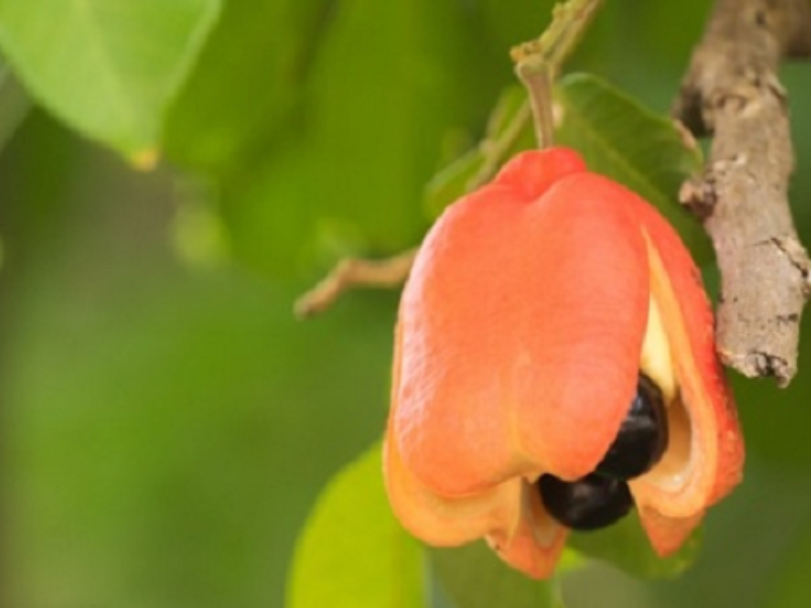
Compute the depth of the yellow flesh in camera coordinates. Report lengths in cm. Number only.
52.0

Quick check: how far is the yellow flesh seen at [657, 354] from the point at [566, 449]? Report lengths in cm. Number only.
3.6

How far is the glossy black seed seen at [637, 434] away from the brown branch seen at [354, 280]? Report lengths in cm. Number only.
11.8

